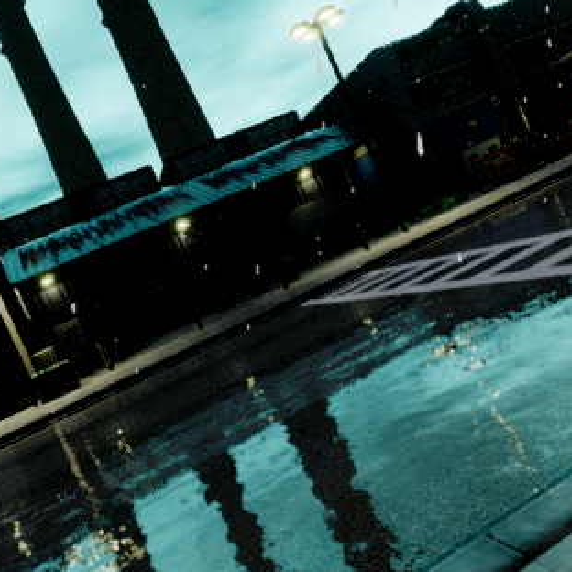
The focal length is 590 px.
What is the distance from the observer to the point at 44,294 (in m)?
34.9

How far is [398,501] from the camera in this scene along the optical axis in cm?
436

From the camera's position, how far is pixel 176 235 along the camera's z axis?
38.0m

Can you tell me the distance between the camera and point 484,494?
4021 millimetres

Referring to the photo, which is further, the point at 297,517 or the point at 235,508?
the point at 235,508

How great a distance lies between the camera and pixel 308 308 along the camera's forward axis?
17174 mm

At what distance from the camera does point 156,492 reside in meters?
6.74

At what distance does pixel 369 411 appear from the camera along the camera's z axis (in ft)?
21.4

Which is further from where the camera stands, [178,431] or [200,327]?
[200,327]

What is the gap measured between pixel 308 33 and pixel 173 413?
808 inches

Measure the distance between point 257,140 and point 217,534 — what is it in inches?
1613

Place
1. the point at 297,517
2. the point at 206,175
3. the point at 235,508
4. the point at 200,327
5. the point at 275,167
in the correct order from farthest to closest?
the point at 206,175
the point at 275,167
the point at 200,327
the point at 235,508
the point at 297,517

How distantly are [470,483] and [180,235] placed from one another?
35.2m

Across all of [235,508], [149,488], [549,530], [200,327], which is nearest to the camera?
[549,530]

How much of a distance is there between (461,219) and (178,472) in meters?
17.0

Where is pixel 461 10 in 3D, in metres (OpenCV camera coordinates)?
(10.65, -17.07, 37.73)

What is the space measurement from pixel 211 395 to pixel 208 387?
0.88 meters

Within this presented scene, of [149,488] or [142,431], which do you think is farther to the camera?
[142,431]

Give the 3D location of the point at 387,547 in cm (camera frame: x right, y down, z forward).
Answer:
(64, 170, 385)

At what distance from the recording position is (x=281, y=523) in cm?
475

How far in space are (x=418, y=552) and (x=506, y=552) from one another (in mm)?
890

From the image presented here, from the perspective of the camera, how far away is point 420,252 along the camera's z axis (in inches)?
758

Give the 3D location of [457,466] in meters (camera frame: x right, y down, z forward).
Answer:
(1.27, 1.37, 4.53)
